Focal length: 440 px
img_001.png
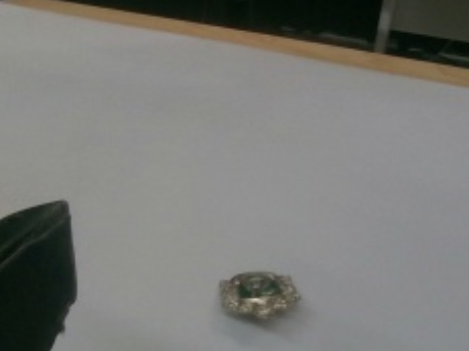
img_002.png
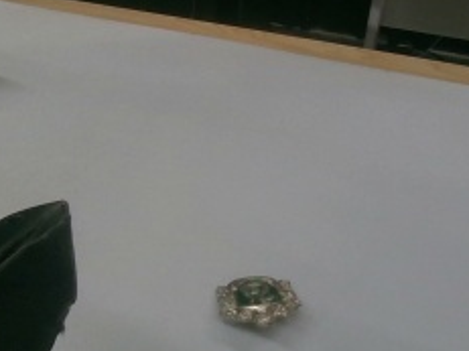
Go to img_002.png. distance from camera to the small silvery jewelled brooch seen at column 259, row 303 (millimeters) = 180
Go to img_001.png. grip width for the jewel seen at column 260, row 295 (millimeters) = 35
